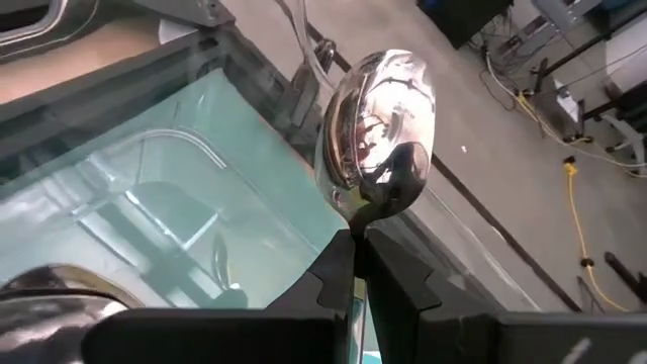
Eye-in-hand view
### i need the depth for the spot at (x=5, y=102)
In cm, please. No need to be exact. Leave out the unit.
13

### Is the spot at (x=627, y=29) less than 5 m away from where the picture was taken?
Yes

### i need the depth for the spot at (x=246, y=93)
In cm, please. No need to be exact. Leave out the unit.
19

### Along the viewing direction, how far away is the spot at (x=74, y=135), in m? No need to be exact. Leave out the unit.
0.15

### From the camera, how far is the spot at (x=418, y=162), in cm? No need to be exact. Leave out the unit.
9

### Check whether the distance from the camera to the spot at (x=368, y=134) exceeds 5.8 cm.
Yes

